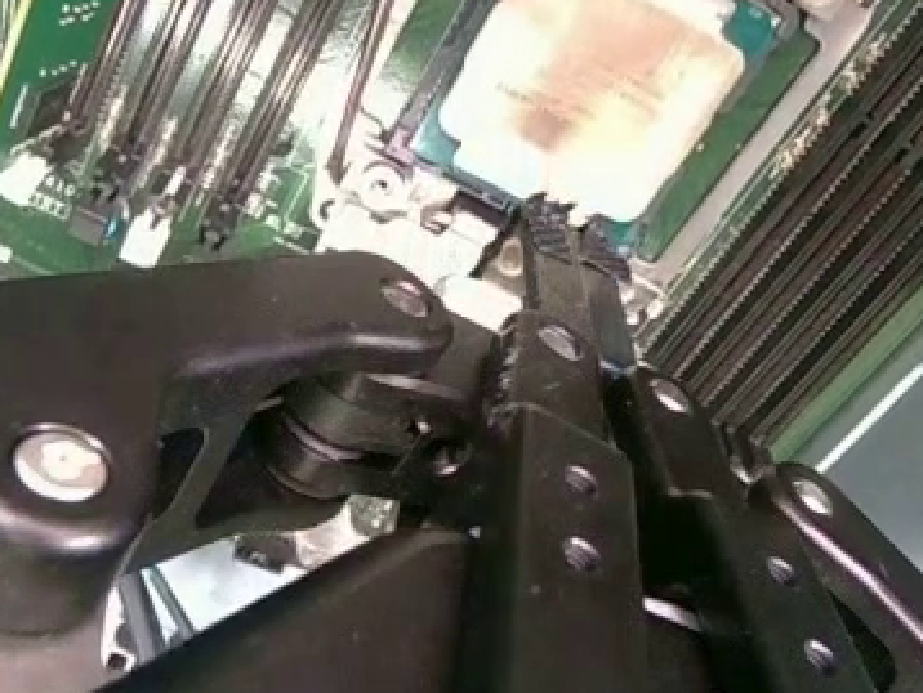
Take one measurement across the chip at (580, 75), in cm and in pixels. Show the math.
Real size ≈ 4.3 cm
Opposite edges: (489, 18), (691, 146)
Apparent size = √((691 - 489)² + (146 - 18)²) = 239 px
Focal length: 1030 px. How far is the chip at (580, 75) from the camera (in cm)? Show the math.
Distance from the camera = focal length · real size / apparent size = 1030 · 4.3 / 239 = 18.5 cm
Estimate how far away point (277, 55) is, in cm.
18.2
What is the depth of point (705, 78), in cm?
17.7
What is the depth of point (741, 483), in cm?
11.9
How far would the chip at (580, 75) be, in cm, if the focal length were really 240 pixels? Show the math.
Distance from the camera = focal length · real size / apparent size = 240 · 4.3 / 239 = 4.3 cm
